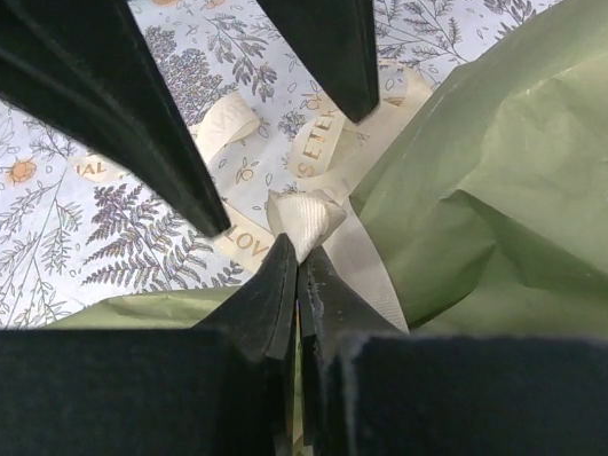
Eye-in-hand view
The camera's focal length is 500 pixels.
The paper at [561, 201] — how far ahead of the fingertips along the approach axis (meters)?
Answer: 0.007
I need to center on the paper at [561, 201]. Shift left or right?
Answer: right
